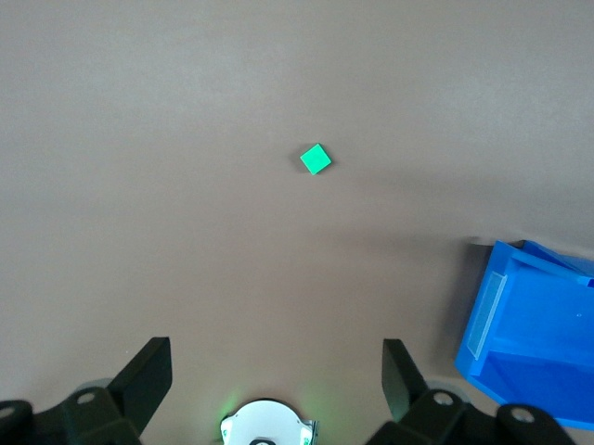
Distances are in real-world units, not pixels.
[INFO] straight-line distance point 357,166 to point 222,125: 23.0 centimetres
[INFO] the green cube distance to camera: 56.1 centimetres
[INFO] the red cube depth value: Not found
